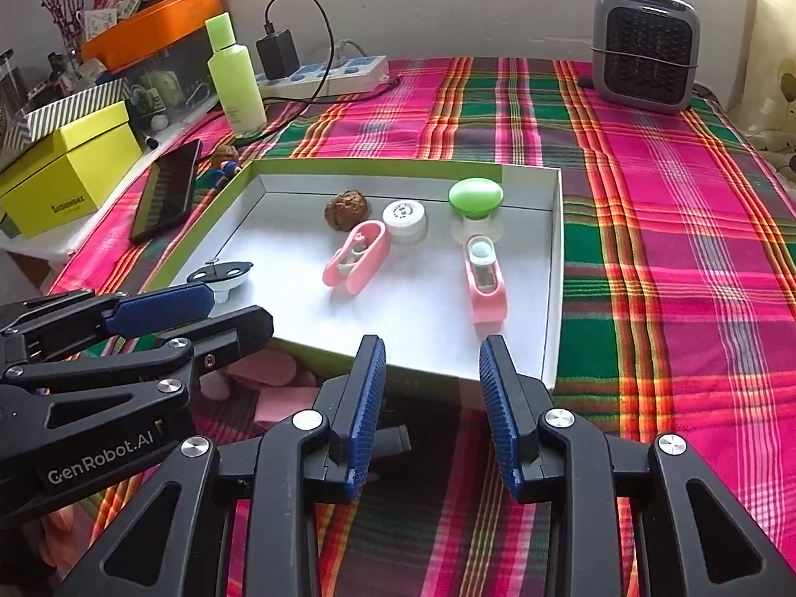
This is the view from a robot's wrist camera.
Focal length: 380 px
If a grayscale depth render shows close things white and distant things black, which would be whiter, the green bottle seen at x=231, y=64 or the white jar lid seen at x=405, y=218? The white jar lid.
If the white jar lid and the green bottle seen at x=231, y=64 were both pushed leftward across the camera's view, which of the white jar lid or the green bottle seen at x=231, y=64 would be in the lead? The green bottle.
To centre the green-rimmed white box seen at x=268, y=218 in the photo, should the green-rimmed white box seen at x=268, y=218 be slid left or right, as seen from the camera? Right.
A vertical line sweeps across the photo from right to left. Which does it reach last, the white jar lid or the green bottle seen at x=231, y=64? The green bottle.
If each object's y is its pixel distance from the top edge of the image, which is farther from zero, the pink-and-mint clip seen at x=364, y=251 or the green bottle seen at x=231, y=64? The pink-and-mint clip.
